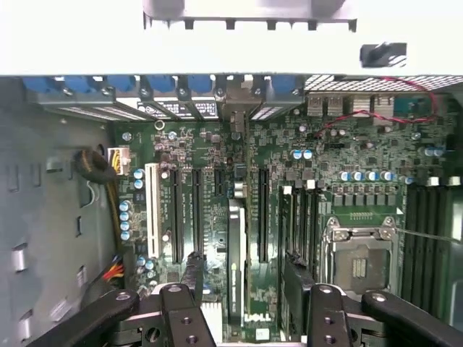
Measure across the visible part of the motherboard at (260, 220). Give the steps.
Real size ≈ 27.4 cm
Opposite edges: (122, 231), (407, 210)
Apparent size = √((407 − 122)² + (231 − 210)²) = 286 px
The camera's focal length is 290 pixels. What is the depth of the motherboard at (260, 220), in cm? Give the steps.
Distance from the camera = focal length × real size / apparent size = 290 × 27.4 / 286 = 27.8 cm
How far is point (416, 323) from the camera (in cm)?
8.1
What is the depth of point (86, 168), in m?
0.200
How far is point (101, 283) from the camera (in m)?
0.221
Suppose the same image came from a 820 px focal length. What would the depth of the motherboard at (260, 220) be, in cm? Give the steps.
Distance from the camera = focal length × real size / apparent size = 820 × 27.4 / 286 = 78.6 cm
